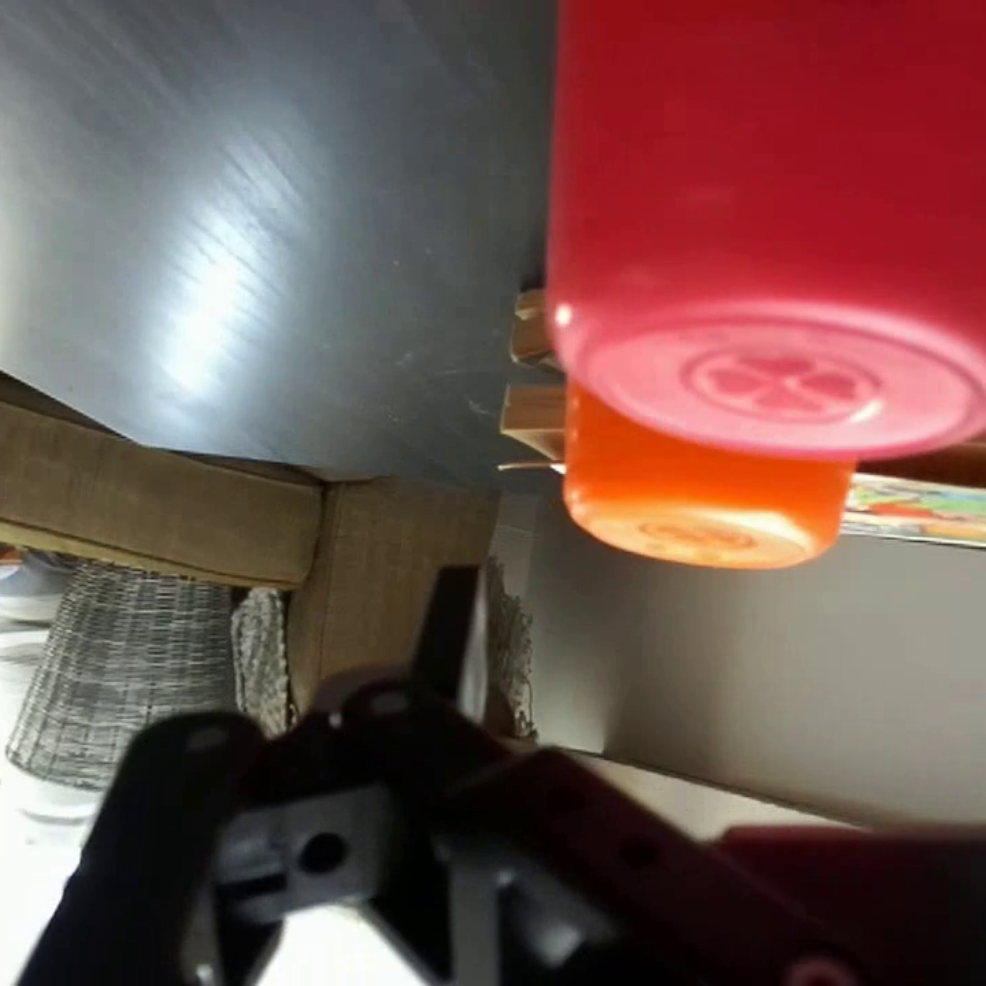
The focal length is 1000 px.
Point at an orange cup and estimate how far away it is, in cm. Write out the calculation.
Location: (692, 504)
Edge pixels: (565, 456), (836, 535)
Size in pixels = sqrt((836 - 565)**2 + (535 - 456)**2) = 282 px
Real size ~ 5.6 cm
Distance = focal length * real size / size in pixels = 1000 * 5.6 / 282 = 19.9 cm
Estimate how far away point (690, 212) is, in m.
0.11
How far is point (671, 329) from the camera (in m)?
0.12
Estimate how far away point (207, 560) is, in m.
1.19
